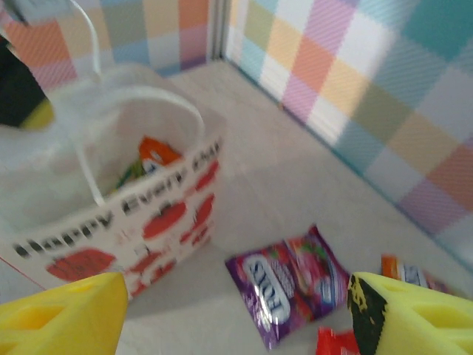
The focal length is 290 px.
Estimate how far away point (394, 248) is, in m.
0.513
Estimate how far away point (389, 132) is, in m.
0.531
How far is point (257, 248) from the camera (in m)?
0.484
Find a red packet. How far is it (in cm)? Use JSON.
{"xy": [336, 344], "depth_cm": 36.3}
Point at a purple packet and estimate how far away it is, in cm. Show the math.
Position in the image: (292, 285)
Endpoints: (245, 305), (336, 260)
Size in the image = √((336 − 245)² + (305 − 260)²) = 102 px
Physical size ≈ 15.6 cm
Depth = focal length × physical size / size in the image = 290 × 15.6 / 102 = 44.4 cm
